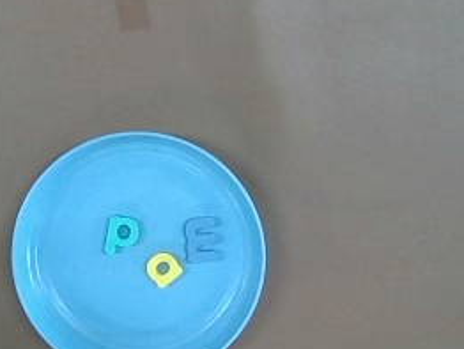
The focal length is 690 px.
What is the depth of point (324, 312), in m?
0.559
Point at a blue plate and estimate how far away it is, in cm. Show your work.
Location: (137, 232)
Edge pixels: (13, 257), (264, 257)
Apparent size = 264 - 13 = 251 px
Actual size: about 19.7 cm
Distance from the camera = focal length * actual size / apparent size = 690 * 19.7 / 251 = 54.2 cm
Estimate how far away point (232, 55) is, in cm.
54.6
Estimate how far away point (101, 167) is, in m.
0.545
